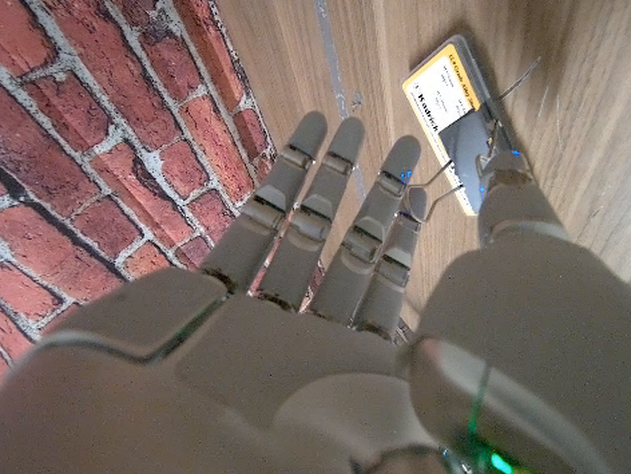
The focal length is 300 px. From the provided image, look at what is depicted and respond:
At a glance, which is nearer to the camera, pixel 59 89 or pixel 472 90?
pixel 472 90

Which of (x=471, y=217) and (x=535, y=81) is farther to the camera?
(x=471, y=217)

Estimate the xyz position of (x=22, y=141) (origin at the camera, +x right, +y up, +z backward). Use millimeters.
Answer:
(-339, 102, -383)

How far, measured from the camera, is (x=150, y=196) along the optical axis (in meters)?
0.51

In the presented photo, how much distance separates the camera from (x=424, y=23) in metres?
0.22

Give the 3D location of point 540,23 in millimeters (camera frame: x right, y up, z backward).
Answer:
(128, 112, -161)

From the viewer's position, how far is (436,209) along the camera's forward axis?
0.32m

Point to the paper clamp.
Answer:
[473,138]

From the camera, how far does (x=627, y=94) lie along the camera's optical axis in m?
0.14

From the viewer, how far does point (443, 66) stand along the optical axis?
21.0cm

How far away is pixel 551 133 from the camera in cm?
18.5

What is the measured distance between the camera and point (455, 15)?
0.651 ft

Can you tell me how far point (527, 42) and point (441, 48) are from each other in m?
0.05

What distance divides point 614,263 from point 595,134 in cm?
9.3

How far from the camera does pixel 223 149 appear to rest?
552 mm

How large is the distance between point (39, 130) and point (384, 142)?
408 millimetres

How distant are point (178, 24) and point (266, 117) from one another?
0.563 feet

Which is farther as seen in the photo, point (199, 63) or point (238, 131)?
point (238, 131)
